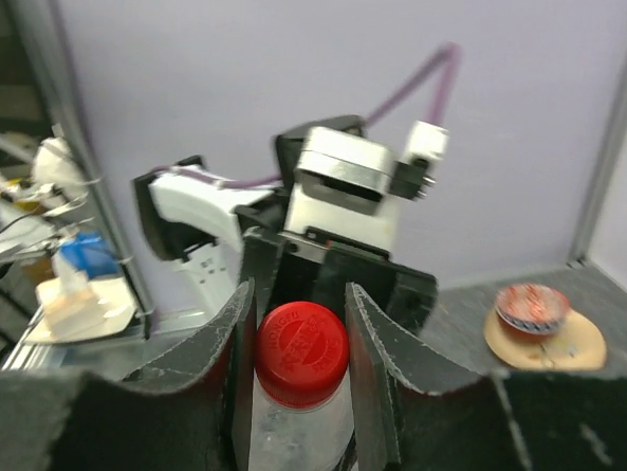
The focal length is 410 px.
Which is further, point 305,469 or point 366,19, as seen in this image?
point 366,19

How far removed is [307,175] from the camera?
0.622ft

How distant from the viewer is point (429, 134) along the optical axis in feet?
0.640

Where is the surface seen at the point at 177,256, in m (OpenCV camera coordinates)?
(-0.179, 0.028, 0.540)

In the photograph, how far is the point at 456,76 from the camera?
74.5cm

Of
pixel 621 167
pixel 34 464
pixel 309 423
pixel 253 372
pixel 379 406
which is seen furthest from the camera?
pixel 621 167

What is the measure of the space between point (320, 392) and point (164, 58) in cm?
67.9

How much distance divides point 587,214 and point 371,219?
0.926 metres

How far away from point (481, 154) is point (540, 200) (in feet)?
0.663

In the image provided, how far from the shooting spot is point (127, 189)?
76.7 cm

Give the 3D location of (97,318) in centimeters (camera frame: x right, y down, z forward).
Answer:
(-46.1, 17.6, 87.2)

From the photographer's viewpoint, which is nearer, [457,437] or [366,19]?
[457,437]

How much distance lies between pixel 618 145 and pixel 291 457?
95.9 cm

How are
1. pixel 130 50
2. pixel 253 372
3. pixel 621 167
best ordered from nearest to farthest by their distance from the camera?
pixel 253 372, pixel 130 50, pixel 621 167

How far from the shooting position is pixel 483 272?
3.181 feet

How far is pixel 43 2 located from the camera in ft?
1.953

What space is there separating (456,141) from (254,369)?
0.781 meters

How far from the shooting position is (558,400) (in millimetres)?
32

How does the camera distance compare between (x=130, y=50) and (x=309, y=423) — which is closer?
(x=309, y=423)

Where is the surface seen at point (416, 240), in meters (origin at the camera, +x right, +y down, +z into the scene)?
(0.228, 0.012, 0.923)

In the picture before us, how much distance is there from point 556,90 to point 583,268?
410mm

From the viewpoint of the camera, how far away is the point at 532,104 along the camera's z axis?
793 millimetres

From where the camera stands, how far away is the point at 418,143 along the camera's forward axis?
19.4cm
